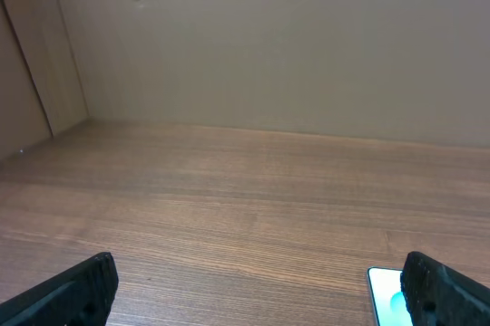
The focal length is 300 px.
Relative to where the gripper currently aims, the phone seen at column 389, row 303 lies 0.122 metres to the right and 0.169 metres down.
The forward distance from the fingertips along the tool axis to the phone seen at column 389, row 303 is 0.119 metres.
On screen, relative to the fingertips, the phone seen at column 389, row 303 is lower.
